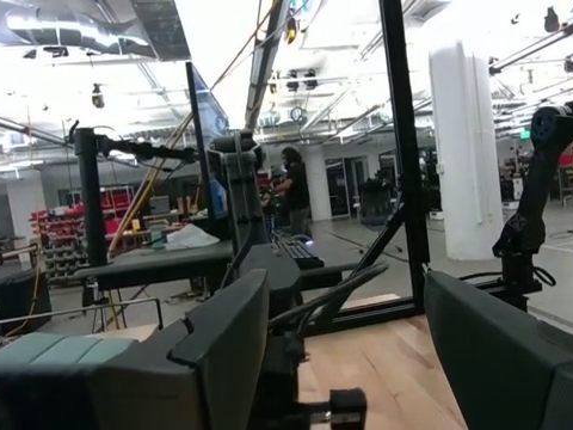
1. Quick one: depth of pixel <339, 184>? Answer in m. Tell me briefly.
The range from the camera to pixel <339, 184> is 5.345m.
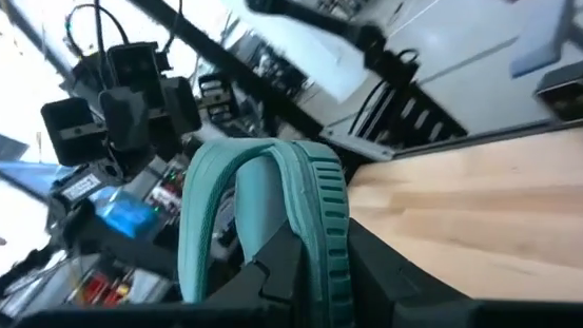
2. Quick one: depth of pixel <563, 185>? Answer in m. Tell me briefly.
The range from the camera to pixel <563, 185> is 0.297m.
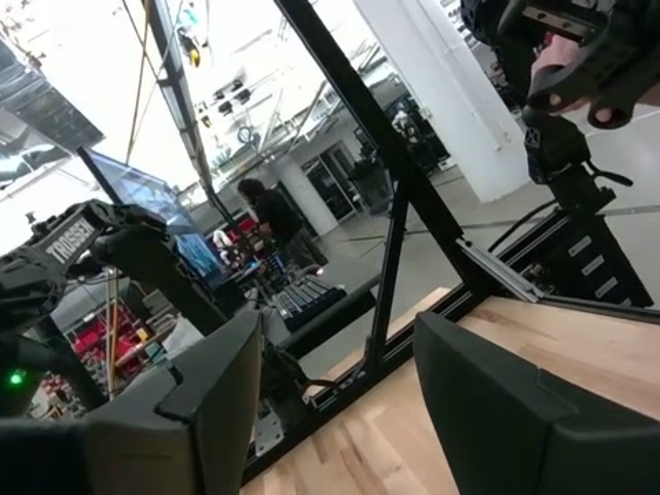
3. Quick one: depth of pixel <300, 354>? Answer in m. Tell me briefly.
The range from the camera to pixel <300, 354> is 0.989m.
